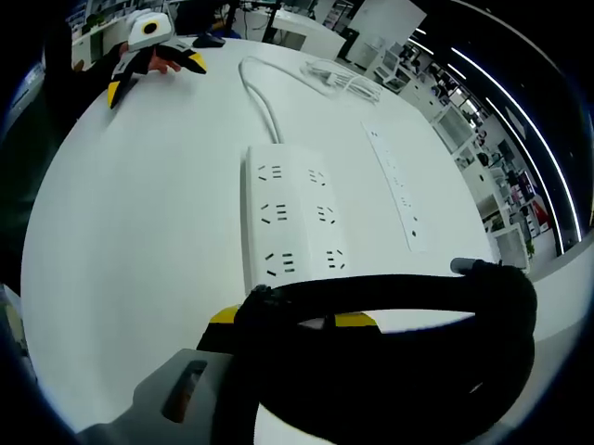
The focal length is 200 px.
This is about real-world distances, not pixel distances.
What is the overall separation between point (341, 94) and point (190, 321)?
55.0 cm

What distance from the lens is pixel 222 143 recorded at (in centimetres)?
22.5

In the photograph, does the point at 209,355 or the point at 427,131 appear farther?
the point at 427,131

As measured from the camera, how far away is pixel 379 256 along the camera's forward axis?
0.24 meters

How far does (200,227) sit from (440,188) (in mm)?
538

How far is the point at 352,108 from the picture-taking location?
400 millimetres

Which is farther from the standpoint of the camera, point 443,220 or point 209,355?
point 443,220

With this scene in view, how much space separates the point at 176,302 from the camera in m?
0.14

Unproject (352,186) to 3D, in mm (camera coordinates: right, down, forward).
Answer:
(81, -52, 270)

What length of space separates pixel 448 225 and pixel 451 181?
0.25m

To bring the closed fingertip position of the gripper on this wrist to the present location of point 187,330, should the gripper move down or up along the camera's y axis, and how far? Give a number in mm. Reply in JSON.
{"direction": "down", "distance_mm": 38}

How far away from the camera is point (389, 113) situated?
0.49m

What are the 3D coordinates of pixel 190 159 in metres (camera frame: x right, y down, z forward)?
(-0.124, -0.074, 0.200)

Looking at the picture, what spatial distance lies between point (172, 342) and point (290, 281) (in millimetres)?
122

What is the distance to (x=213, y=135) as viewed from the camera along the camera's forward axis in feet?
0.74

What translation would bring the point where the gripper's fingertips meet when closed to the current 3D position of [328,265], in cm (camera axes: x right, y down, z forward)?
(1.7, -1.7, 4.1)

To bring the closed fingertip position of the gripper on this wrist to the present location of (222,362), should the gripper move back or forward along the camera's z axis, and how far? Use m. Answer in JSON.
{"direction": "back", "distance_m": 0.071}

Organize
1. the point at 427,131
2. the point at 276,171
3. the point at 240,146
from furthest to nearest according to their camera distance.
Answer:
the point at 427,131 → the point at 240,146 → the point at 276,171

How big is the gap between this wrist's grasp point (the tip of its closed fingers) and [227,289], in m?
0.08

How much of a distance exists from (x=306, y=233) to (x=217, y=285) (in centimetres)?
9.4

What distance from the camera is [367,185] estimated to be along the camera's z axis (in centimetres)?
28.4

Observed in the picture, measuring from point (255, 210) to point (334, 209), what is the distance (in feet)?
0.27

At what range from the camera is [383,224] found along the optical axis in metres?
0.26

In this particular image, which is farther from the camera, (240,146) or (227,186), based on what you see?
(240,146)

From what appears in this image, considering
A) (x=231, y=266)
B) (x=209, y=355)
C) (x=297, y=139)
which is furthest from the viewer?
(x=297, y=139)

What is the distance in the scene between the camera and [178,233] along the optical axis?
0.16 metres

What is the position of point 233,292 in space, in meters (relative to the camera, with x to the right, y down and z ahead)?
(-0.056, 0.063, 0.161)
